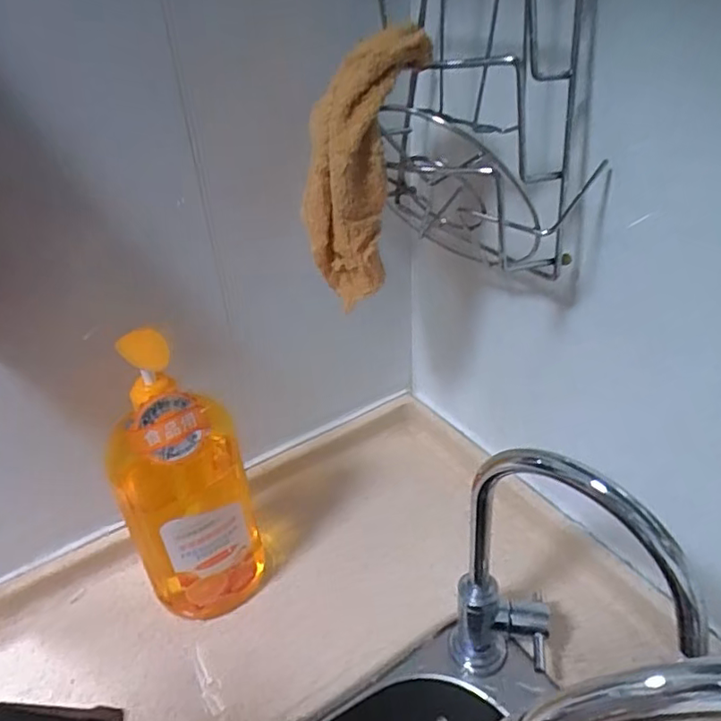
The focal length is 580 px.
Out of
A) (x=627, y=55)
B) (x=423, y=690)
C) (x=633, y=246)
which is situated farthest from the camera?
(x=423, y=690)

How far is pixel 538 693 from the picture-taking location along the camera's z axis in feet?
1.649

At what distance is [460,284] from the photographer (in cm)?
60.0

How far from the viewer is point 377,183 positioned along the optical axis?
0.426 meters

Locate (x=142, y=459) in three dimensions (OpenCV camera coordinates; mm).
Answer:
(-170, 77, 453)

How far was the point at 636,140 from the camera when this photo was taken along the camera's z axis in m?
0.411

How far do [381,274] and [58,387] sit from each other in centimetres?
37.5

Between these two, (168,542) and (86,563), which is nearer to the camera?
(168,542)

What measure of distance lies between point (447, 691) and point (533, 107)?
49.3 centimetres

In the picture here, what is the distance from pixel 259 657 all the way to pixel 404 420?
0.325 m

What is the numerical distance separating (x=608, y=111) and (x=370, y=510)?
457 millimetres

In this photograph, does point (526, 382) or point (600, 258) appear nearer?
point (600, 258)

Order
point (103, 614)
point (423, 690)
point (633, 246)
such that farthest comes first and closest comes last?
point (103, 614) > point (423, 690) > point (633, 246)

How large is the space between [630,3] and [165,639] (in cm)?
63.0

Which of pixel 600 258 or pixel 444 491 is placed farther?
pixel 444 491

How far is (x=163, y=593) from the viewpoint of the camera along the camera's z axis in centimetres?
54.6

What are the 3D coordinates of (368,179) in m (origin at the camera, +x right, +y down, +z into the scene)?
(0.006, -0.131, 0.420)

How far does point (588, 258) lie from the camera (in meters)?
0.466

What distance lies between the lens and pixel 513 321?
0.583 m

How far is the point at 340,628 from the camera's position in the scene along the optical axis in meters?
0.548

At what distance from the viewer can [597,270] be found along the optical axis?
467mm

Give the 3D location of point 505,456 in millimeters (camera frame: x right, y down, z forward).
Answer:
(94, 62, 373)

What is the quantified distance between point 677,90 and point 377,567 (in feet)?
1.605
